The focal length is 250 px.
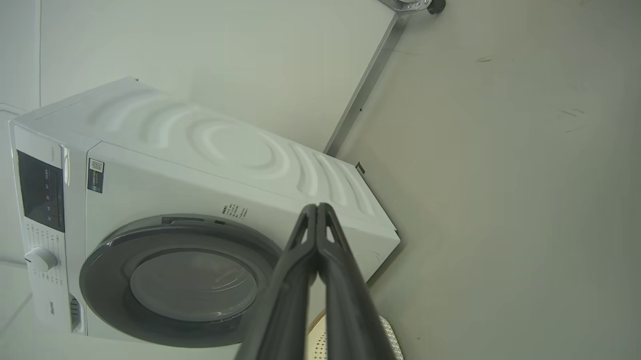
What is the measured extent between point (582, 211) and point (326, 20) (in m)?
0.912

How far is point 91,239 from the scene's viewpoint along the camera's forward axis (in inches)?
18.24

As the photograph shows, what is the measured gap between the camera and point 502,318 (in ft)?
1.300

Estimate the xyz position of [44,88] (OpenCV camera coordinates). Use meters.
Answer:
(-0.963, -0.322, 0.810)

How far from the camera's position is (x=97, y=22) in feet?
2.493

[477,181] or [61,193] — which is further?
[477,181]

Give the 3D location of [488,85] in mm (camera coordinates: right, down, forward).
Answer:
(401, -225, 579)

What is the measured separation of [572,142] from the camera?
1.275ft

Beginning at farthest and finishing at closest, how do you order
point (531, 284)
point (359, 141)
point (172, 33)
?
point (359, 141) → point (172, 33) → point (531, 284)

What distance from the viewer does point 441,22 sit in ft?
2.695

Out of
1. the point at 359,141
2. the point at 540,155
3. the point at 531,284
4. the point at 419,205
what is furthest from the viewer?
the point at 359,141

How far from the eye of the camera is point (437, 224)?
0.575 meters

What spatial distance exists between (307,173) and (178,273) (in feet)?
1.319

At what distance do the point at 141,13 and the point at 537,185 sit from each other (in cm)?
116.2

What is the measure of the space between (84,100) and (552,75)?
0.912 meters

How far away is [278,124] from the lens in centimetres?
103.3

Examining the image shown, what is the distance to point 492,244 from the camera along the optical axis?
45.1cm

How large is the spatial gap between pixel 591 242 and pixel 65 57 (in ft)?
4.622

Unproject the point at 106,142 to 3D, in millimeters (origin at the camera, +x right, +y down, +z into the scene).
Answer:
(-361, -63, 408)

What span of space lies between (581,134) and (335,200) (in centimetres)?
47.5

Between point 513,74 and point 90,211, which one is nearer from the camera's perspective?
point 90,211

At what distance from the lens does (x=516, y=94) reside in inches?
19.93

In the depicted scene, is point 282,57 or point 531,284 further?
point 282,57
